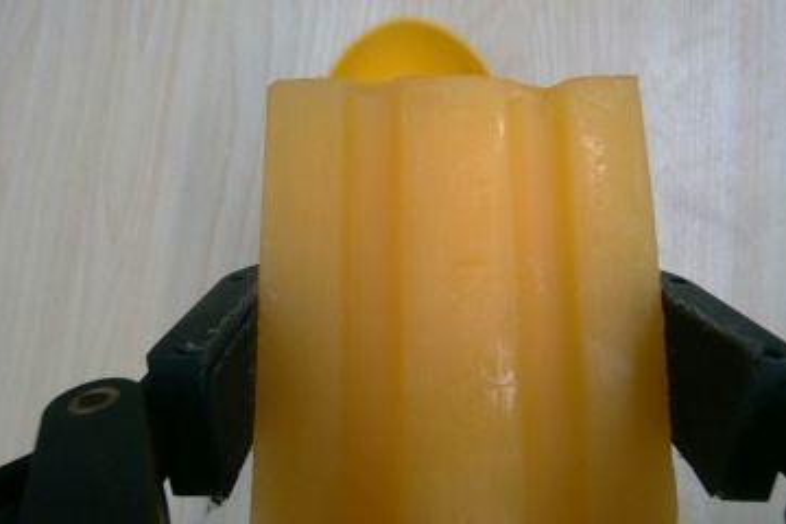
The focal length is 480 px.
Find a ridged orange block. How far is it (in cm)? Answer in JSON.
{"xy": [463, 405], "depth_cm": 7.4}
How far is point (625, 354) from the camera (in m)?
0.08
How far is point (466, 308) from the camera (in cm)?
7.5
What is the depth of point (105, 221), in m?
0.23
